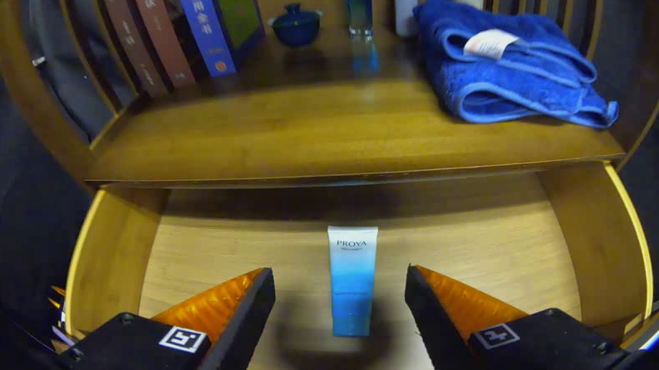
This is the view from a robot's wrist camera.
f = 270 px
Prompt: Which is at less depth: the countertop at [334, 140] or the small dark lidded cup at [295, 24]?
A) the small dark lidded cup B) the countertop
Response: B) the countertop

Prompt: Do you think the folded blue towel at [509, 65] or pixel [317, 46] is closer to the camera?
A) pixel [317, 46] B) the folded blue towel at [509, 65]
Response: B) the folded blue towel at [509, 65]

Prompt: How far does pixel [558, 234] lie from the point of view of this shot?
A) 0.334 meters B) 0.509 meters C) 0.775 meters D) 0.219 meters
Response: D) 0.219 meters

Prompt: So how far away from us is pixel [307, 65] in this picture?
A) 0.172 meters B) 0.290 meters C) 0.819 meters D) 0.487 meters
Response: B) 0.290 meters

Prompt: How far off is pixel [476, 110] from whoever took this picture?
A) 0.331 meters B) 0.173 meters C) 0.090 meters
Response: B) 0.173 meters

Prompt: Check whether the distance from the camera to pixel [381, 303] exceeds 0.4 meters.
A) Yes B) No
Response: B) No

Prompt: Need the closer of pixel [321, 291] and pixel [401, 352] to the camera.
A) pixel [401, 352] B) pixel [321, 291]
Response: A) pixel [401, 352]

